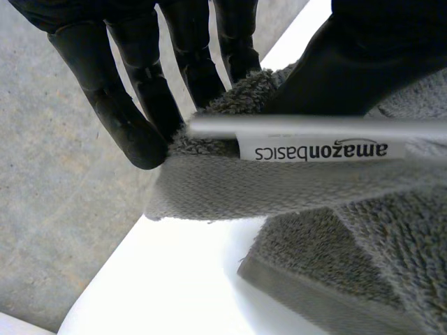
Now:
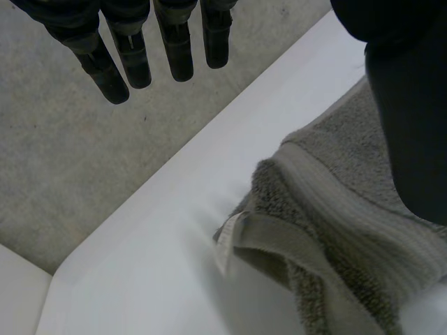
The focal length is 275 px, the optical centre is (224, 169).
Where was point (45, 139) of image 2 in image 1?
[26, 178]
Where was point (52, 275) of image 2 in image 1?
[55, 332]
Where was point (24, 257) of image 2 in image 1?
[20, 318]
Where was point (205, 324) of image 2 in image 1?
out of view
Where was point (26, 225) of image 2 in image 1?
[17, 280]
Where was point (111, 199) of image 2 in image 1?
[112, 234]
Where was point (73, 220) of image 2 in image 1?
[72, 265]
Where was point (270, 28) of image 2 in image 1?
[258, 17]
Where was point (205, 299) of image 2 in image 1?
out of view
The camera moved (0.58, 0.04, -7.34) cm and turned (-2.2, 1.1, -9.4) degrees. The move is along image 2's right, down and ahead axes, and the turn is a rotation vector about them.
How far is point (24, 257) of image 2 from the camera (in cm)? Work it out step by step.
Match in image 1: (20, 318)
Lens distortion: small
Corrected for the turn = (20, 318) rotated by (2.2, -1.1, 9.4) degrees = (-5, 271)
Shift in x = -5 - 24 = -29 px
Pixels from centre = -5 - 224 = -229 px
Depth = (focal length * move right - pixels from centre * move ahead) / shift = (275 * 0.58 - (-229) * (-7.34)) / (-29) = (159.5 - 1680.86) / (-29) = -1521.36 / (-29) = 52.5 cm
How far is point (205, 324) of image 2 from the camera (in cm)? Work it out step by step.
Match in image 1: out of view, so can't triangulate
Depth by eye ≈ 22.3 cm
